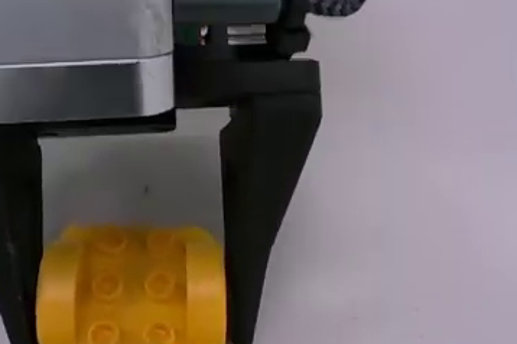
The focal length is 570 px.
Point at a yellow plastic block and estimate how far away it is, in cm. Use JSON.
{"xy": [129, 288], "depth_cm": 17.3}
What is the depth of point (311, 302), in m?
0.195
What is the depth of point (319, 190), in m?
0.224
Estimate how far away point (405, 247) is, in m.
0.209
